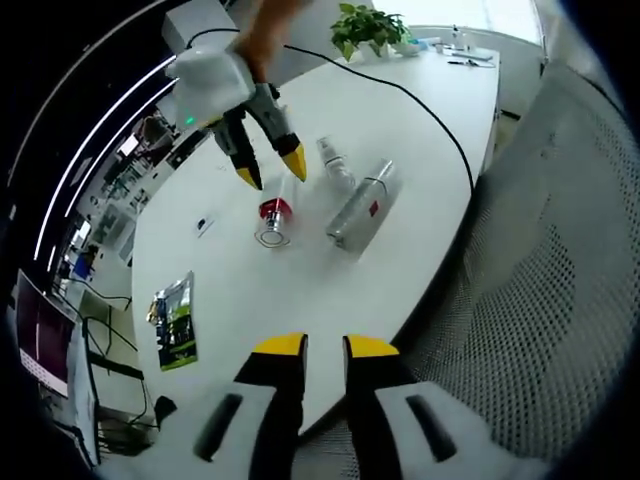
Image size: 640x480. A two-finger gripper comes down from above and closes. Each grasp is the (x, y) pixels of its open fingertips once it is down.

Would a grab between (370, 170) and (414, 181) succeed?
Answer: No

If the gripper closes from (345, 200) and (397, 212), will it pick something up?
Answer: Yes

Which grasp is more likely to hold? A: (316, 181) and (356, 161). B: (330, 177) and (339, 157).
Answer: A

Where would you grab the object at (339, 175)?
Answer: [[320, 173], [349, 160]]

